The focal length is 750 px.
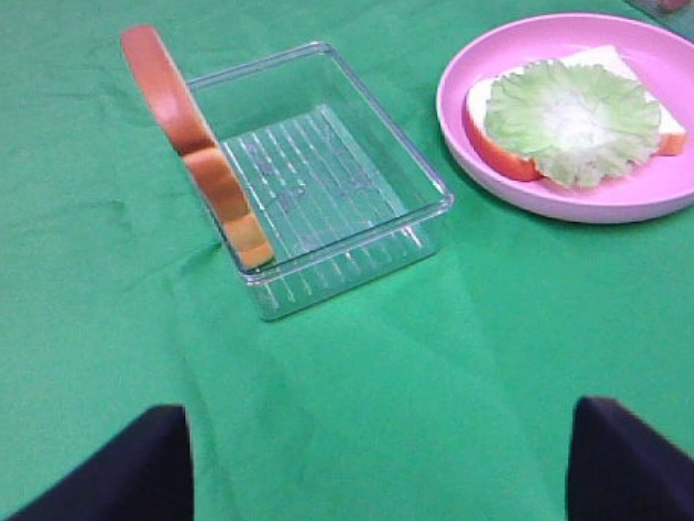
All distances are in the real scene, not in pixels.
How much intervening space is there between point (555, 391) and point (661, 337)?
7.3 cm

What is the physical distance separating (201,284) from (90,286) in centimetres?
6.9

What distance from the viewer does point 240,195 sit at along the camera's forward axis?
431mm

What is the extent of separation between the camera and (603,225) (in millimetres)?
477

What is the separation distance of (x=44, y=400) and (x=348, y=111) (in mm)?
275

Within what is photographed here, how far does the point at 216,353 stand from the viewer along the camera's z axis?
1.428ft

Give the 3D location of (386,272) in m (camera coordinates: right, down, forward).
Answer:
(0.024, 0.007, 0.461)

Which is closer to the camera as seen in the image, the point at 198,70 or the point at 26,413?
the point at 26,413

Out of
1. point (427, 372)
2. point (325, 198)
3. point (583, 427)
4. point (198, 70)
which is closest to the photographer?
point (583, 427)

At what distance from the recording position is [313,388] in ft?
1.360

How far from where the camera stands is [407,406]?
0.403 metres

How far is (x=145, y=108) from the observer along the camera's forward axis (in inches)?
23.28

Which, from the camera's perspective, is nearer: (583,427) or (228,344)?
(583,427)

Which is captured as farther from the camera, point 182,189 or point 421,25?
point 421,25

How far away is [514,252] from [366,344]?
0.114 metres

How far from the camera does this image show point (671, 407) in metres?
0.392

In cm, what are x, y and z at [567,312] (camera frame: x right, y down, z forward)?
(12.9, 3.0, 43.5)

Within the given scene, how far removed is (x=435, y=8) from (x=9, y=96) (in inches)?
14.20

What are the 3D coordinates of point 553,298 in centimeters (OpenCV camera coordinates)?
(12.3, 2.3, 44.2)

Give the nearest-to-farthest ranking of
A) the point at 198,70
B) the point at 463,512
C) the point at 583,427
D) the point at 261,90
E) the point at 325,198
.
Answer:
the point at 583,427 < the point at 463,512 < the point at 325,198 < the point at 261,90 < the point at 198,70

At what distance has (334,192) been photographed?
512 millimetres

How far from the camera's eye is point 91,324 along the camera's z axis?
17.96 inches

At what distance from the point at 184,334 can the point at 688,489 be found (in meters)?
0.383
